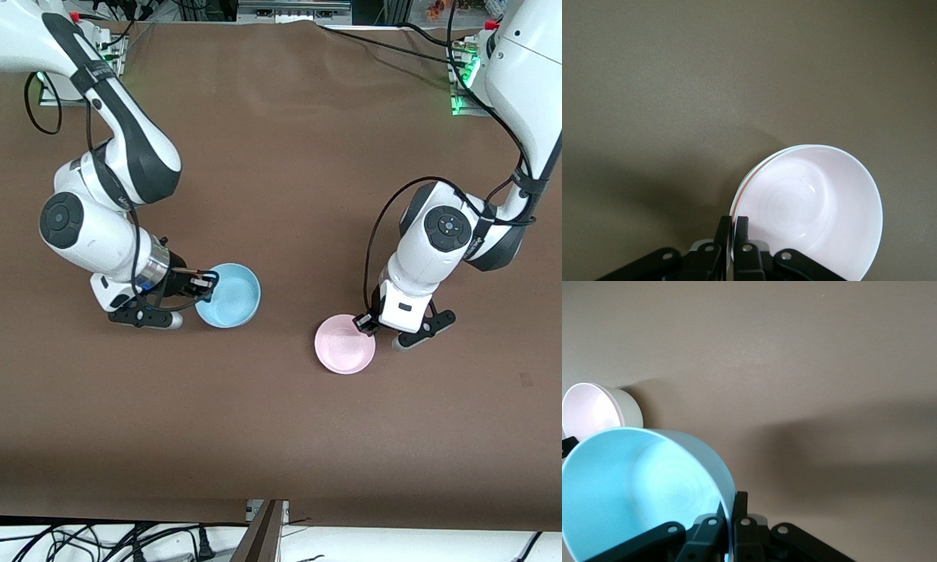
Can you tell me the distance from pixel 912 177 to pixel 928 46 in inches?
5.62

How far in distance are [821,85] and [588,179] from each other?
21.4cm

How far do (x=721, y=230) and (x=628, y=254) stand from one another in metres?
0.100

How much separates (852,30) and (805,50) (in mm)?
56

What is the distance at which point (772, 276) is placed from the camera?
10.7 cm

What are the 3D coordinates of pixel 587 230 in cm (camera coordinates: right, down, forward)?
(-12.4, 6.9, 17.9)

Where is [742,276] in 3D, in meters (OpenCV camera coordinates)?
(-0.003, 0.052, 0.089)

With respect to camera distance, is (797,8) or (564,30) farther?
(797,8)

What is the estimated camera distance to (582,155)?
17.7cm

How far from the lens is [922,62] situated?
252 millimetres

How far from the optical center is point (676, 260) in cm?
10.8

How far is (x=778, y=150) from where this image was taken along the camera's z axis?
0.214m

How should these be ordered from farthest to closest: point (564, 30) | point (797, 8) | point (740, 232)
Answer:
point (797, 8)
point (564, 30)
point (740, 232)

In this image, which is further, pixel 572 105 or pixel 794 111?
pixel 794 111

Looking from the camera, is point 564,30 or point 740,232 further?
point 564,30

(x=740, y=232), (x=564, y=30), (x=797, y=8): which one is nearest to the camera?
(x=740, y=232)

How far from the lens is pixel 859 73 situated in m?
0.233

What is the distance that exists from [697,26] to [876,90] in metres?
0.183

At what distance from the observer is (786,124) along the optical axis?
0.216 meters

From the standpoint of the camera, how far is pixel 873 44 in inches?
9.32

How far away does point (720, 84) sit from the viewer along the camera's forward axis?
0.201 metres

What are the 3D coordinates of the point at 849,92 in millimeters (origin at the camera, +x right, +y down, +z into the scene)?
(98, -47, 231)

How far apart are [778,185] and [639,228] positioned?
0.389 feet
